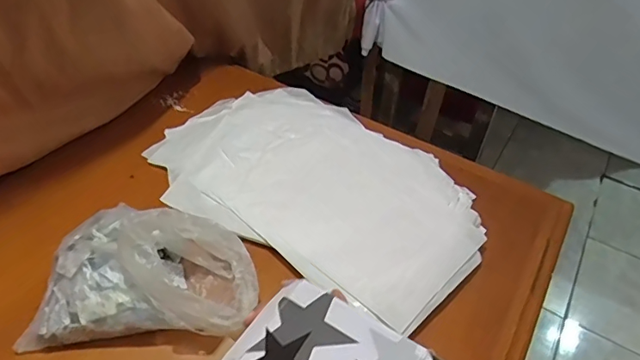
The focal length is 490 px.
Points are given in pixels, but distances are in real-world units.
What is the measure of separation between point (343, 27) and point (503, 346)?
2.962 ft

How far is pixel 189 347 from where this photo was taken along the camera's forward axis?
589mm

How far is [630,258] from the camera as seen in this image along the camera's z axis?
5.776ft

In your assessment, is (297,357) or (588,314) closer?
(297,357)

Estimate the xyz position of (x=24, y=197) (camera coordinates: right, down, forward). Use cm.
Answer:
(-45.9, 2.7, 75.5)

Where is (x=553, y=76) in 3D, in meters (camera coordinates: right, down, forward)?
(0.477, -0.212, 0.992)

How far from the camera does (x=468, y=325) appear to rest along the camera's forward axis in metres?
0.641

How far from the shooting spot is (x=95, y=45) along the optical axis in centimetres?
72.9

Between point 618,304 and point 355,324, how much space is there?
1.679 m

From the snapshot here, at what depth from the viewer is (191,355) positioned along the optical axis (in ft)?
1.884

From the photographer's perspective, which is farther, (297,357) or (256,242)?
(256,242)

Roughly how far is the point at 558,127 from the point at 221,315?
934 millimetres

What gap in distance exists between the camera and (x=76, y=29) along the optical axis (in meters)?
0.696

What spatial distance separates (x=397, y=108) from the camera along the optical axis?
1.876 metres

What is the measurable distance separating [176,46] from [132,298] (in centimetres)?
51.0

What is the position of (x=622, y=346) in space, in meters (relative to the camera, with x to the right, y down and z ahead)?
(0.942, 0.519, 1.514)

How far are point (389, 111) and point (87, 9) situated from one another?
1.366m

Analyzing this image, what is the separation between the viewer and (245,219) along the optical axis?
0.705 meters

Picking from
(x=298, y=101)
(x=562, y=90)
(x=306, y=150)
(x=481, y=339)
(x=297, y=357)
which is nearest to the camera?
(x=297, y=357)

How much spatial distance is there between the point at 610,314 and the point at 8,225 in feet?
5.584

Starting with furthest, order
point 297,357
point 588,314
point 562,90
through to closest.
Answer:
point 588,314 > point 562,90 > point 297,357

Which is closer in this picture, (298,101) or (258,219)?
(258,219)

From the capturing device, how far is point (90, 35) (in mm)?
713
